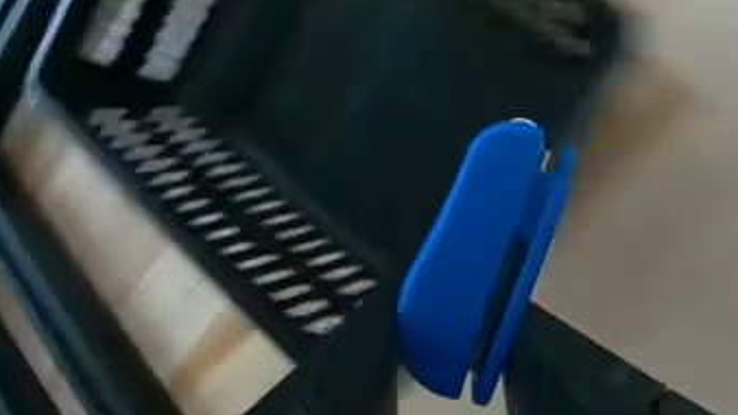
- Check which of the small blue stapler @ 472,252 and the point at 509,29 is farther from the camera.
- the point at 509,29
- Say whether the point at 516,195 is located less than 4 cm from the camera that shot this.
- no
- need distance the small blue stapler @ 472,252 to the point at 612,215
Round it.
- 11 cm
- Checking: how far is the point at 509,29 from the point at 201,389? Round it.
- 17 cm
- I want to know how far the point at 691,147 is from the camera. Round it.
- 19 cm
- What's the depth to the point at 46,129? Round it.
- 31 cm
